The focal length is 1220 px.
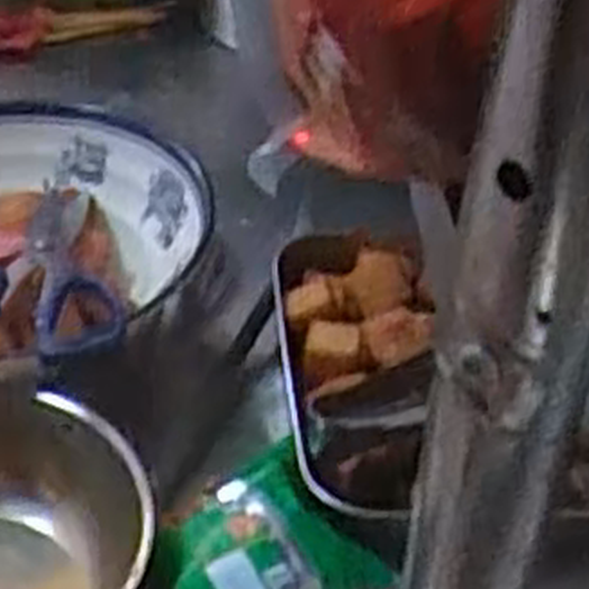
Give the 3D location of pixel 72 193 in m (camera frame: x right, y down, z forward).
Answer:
(-0.117, -0.053, 0.647)

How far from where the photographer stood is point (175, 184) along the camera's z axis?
61.9cm

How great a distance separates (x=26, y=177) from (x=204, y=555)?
28.1cm

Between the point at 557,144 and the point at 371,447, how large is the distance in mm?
275

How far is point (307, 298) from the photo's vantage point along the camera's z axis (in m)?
0.593

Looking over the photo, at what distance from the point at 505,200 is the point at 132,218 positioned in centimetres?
40.4

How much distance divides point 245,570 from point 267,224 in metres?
0.289

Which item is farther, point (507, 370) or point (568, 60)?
point (507, 370)

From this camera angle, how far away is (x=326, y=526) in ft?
1.619

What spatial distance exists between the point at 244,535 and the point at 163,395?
0.479 feet

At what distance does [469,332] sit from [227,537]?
0.746 ft

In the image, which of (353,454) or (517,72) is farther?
(353,454)

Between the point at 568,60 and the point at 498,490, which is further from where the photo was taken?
the point at 498,490

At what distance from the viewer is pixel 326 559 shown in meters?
0.485

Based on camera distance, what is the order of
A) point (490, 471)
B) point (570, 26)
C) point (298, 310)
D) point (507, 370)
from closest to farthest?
point (570, 26) < point (507, 370) < point (490, 471) < point (298, 310)

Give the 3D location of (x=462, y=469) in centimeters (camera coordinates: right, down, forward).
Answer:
(4.2, 4.4, 31.3)

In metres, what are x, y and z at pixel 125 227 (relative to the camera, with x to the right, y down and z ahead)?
(-0.088, -0.034, 0.634)

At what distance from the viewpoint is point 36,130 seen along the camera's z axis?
668mm

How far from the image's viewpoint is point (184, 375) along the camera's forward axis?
61.7cm

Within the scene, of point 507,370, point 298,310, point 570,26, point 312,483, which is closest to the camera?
point 570,26

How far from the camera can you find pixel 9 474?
1.678 feet

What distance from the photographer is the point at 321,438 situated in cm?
50.7

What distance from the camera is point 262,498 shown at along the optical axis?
1.643ft
